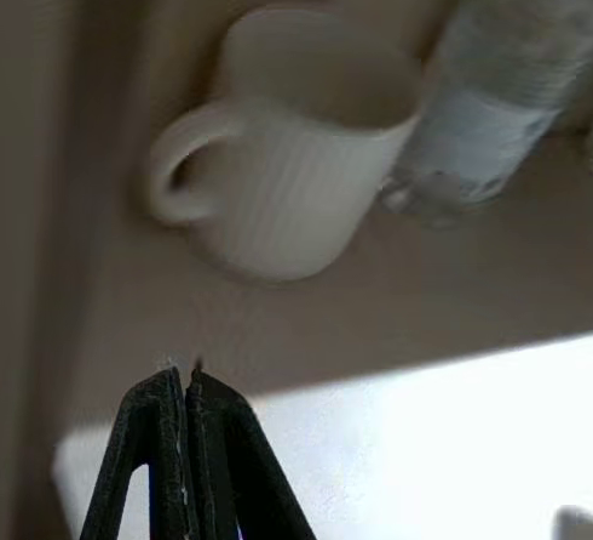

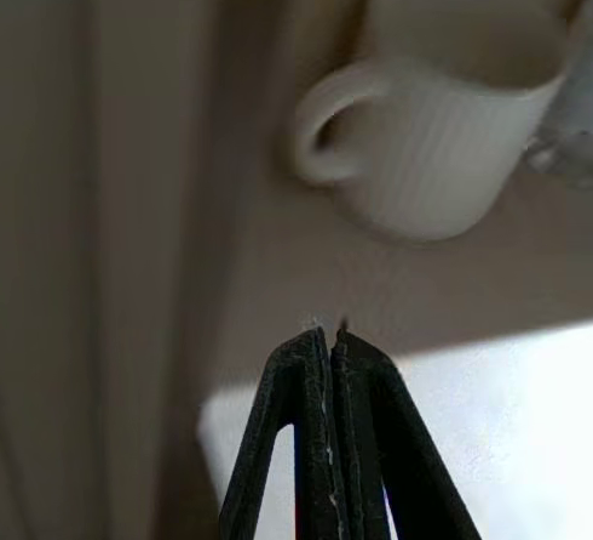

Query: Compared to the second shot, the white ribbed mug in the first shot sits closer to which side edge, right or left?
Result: left
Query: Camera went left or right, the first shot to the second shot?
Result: left
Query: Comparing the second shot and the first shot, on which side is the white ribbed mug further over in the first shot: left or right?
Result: left
